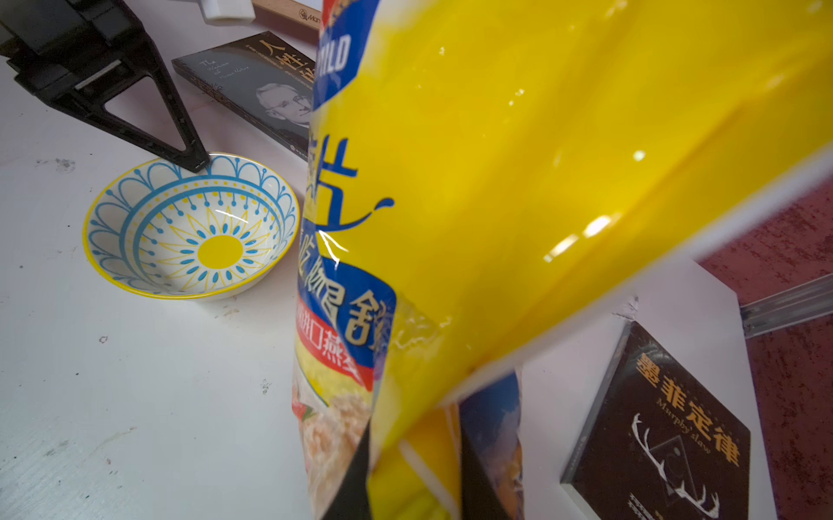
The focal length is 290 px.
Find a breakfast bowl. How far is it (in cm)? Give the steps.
Pixel: (186, 235)
Edge pixels: (191, 172), (191, 299)
Size in pixels = 299 - 172 = 127 px
Physical size ~ 9.2 cm
Depth = focal length * physical size / size in pixels = 290 * 9.2 / 127 = 21.0 cm
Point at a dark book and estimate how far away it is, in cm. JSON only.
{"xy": [660, 456], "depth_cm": 26.6}
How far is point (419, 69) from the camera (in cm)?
7.3
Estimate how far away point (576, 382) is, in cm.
29.4
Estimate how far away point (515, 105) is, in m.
0.061
